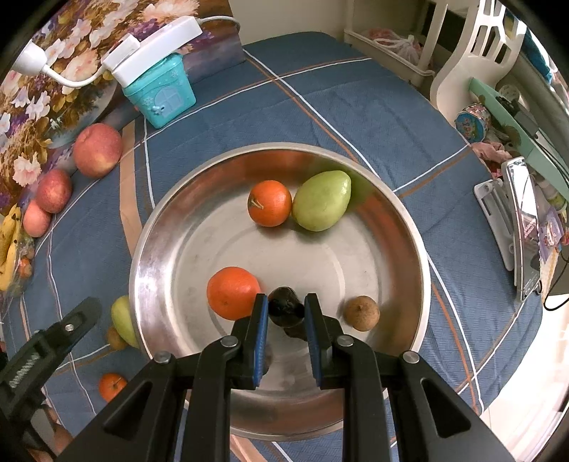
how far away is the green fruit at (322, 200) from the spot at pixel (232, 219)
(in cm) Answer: approx. 8.0 cm
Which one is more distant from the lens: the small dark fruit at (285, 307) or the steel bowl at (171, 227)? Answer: the steel bowl
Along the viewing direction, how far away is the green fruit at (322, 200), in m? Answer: approx. 0.153 m
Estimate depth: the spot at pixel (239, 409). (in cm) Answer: approx. 13.1 cm
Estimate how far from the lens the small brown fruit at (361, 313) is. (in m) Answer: approx. 0.141 m
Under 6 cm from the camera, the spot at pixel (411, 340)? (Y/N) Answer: N
